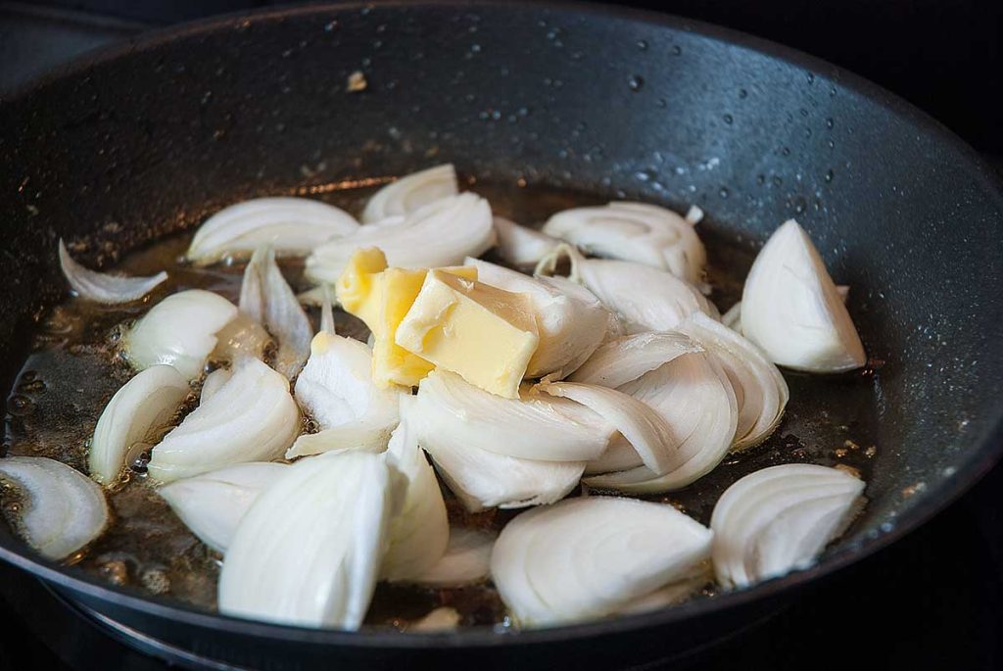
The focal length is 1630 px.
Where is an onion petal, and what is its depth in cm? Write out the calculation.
Pixel: (414, 239)
Edge pixels: (306, 266), (491, 218)
Size in pixels = √((491 - 306)² + (266 - 218)²) = 191 px
True size ≈ 6.2 cm
Distance = focal length × true size / size in pixels = 1630 × 6.2 / 191 = 52.9 cm
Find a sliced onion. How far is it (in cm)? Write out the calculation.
Pixel: (592, 556)
Edge pixels: (492, 577), (710, 533)
Size in pixels = √((710 - 492)² + (577 - 533)²) = 222 px
True size ≈ 5.5 cm
Distance = focal length × true size / size in pixels = 1630 × 5.5 / 222 = 40.4 cm
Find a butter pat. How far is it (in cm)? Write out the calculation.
Pixel: (471, 331)
Edge pixels: (412, 304), (530, 359)
Size in pixels = √((530 - 412)² + (359 - 304)²) = 130 px
True size ≈ 3.4 cm
Distance = focal length × true size / size in pixels = 1630 × 3.4 / 130 = 42.6 cm
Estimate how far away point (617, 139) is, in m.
0.584
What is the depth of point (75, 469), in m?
0.451
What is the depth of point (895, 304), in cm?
50.4
